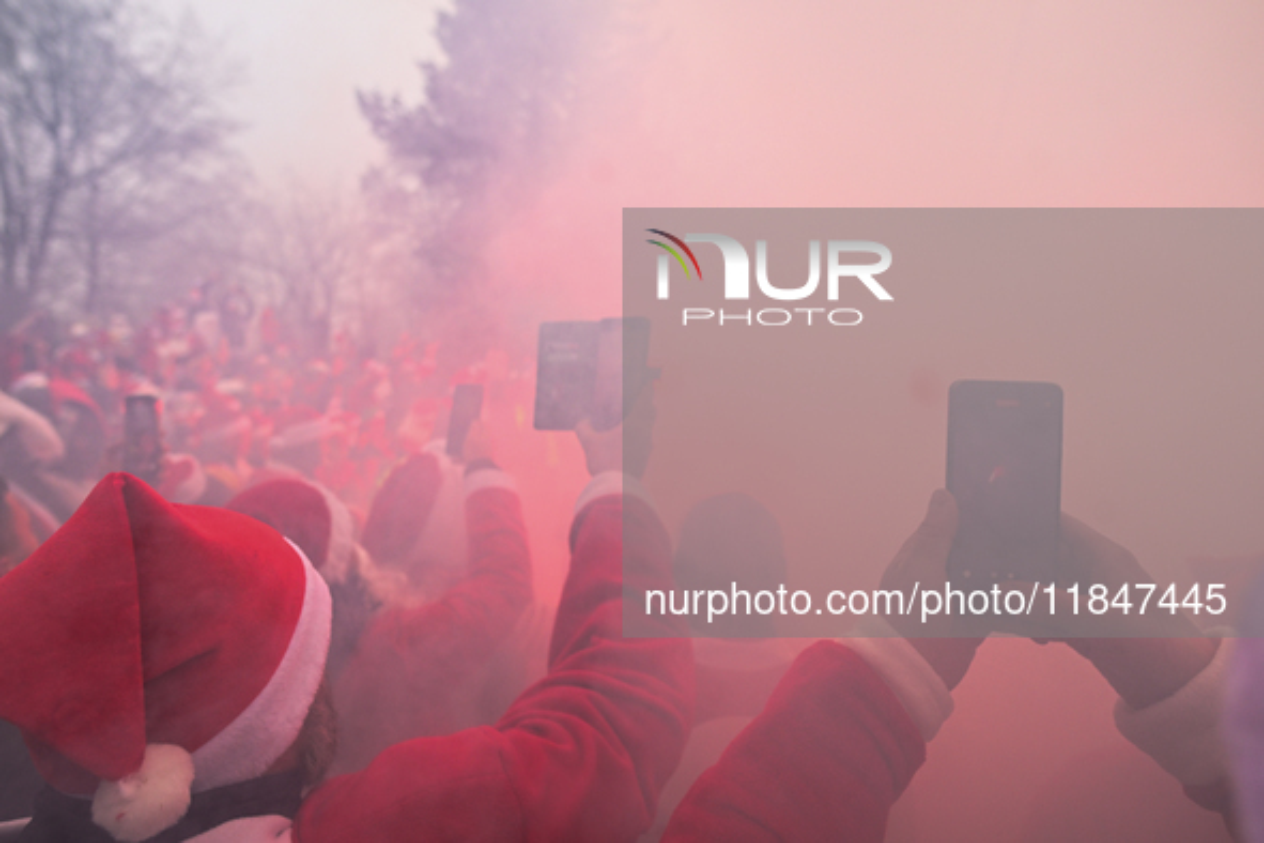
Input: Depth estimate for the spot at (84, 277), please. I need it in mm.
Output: 1264 mm
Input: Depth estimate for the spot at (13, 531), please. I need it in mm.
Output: 1240 mm
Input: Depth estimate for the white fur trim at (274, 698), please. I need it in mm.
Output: 874 mm
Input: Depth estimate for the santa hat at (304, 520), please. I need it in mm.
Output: 1182 mm
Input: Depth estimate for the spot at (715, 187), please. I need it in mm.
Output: 1171 mm
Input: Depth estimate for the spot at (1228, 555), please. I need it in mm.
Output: 1133 mm
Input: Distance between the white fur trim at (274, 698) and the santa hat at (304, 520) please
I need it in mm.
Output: 363 mm
